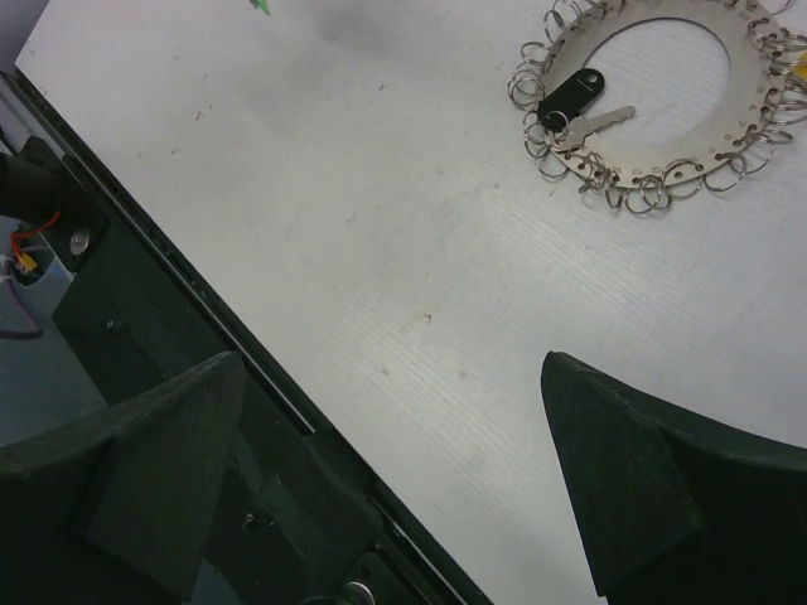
From where the picture was taken, the black-tagged key is about 32 cm away.
The estimated width of the black-tagged key is 2 cm.
At its longest, the black-tagged key measures roughly 5 cm.
